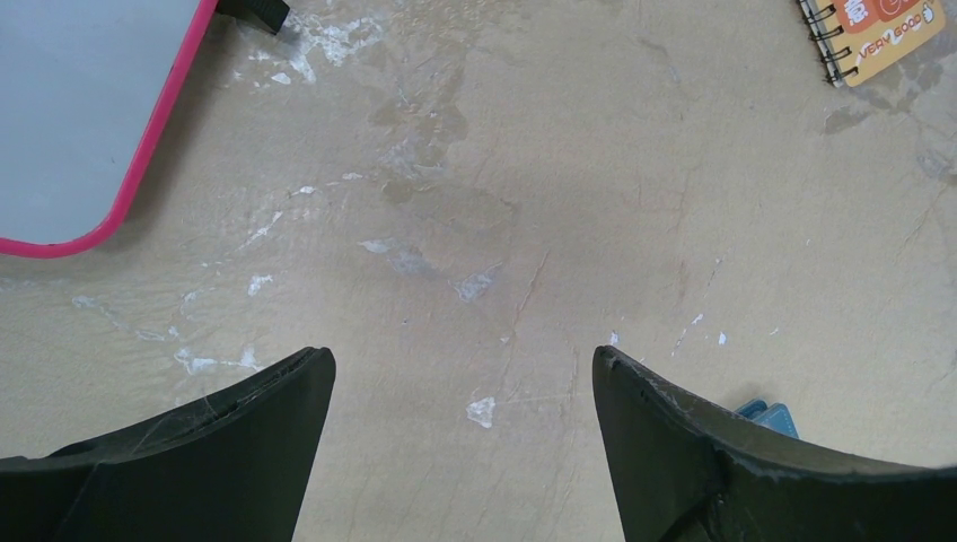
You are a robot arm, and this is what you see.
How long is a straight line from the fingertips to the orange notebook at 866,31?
It measures 0.306 m.
